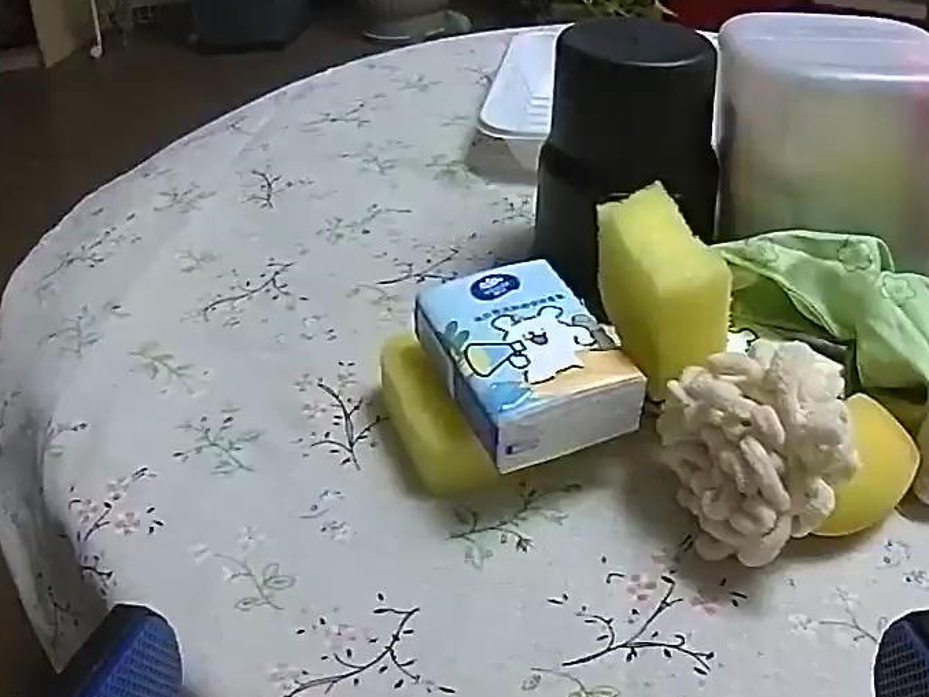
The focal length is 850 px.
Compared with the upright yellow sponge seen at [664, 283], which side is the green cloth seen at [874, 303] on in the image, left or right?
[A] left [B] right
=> B
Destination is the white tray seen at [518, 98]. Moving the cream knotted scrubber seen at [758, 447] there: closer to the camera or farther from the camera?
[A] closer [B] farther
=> B
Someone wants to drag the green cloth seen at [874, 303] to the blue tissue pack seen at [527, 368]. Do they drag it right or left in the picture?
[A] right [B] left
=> B
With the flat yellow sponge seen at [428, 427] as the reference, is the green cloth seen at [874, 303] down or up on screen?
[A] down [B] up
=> B
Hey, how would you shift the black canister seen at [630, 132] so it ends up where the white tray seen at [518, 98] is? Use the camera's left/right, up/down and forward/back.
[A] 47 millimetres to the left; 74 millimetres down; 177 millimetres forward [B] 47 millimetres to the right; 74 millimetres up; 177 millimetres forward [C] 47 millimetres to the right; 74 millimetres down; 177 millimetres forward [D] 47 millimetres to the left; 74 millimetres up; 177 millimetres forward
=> D
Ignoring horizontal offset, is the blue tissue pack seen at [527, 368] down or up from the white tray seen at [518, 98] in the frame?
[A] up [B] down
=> B
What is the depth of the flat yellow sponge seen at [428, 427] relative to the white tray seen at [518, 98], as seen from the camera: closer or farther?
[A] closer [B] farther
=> A
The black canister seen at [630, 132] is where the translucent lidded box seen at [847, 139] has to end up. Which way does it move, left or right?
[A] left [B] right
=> A
